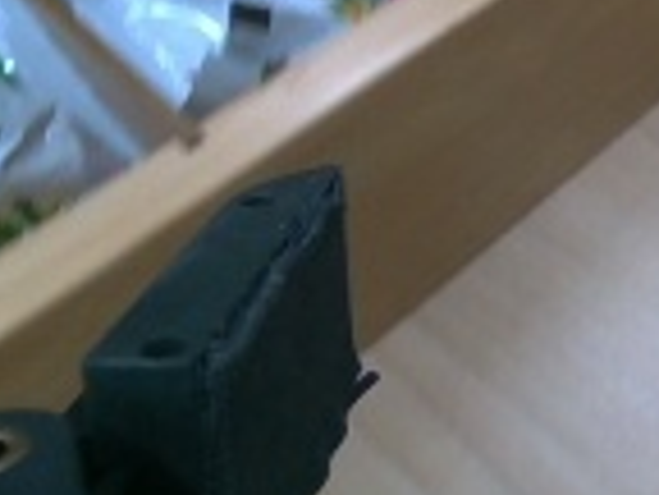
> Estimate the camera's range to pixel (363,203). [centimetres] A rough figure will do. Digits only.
18
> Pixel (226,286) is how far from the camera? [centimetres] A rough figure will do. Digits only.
8
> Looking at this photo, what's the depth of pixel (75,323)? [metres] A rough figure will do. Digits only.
0.15
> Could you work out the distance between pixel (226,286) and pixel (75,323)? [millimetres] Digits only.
81
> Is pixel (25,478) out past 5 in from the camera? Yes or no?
no
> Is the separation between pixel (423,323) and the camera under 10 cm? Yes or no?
no
